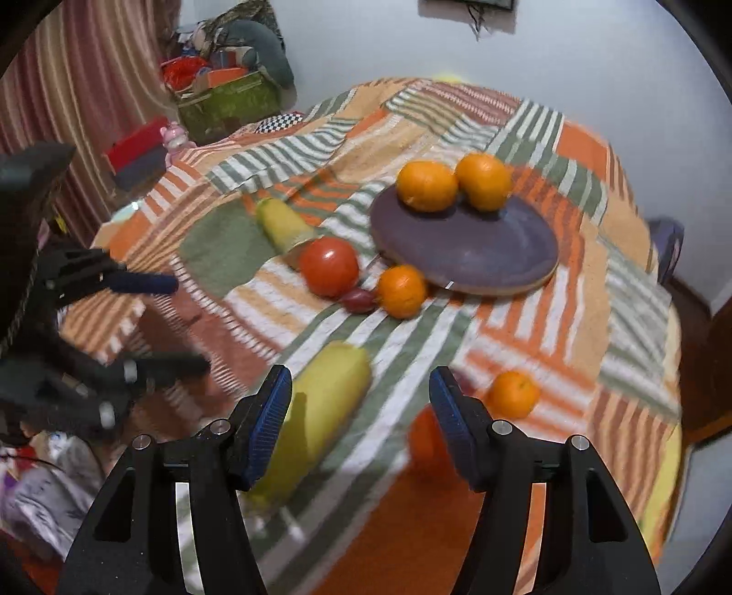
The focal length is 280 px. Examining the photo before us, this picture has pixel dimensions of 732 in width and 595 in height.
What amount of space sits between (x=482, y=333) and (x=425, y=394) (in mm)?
64

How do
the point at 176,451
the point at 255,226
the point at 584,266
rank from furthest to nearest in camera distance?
1. the point at 255,226
2. the point at 584,266
3. the point at 176,451

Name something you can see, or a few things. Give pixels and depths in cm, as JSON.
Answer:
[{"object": "round red tomato", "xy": [329, 266], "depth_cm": 20.6}, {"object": "small orange mandarin", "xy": [513, 393], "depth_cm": 15.0}, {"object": "long pale-yellow squash-like fruit", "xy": [315, 411], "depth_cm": 13.4}, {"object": "round dark purple plate", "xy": [466, 256], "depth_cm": 24.0}, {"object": "small dark red plum-like fruit", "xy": [359, 299], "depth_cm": 20.8}, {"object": "medium orange", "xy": [400, 290], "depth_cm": 19.4}]

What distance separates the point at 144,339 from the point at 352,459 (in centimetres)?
18.8

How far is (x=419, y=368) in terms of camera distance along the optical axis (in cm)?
17.9

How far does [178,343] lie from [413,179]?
261mm

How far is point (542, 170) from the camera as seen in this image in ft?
1.024

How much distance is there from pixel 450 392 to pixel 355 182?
0.303 meters

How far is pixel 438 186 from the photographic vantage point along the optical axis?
252mm

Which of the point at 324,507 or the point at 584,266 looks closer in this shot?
the point at 324,507

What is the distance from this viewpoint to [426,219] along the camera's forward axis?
0.278 m

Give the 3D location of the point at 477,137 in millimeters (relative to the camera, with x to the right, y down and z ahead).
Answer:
(201, -278, 384)

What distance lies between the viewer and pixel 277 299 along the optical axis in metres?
0.223

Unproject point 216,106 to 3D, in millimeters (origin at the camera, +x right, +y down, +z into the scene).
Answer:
(-700, -979, 1020)

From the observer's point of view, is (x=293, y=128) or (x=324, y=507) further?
(x=293, y=128)

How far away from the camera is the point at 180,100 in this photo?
1.027m

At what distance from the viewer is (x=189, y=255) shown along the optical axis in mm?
240

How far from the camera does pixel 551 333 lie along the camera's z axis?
0.185 metres
